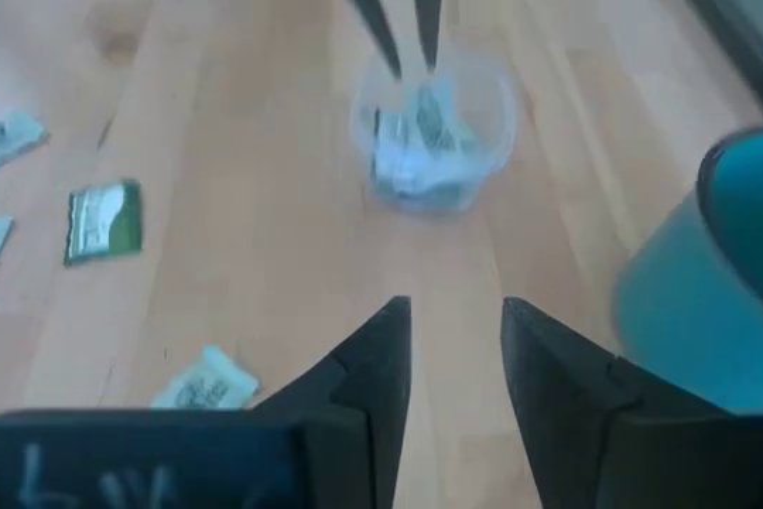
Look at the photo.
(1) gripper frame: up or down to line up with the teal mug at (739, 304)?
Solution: down
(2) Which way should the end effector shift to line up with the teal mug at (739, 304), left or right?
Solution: right
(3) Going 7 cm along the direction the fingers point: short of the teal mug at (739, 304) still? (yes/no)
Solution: no
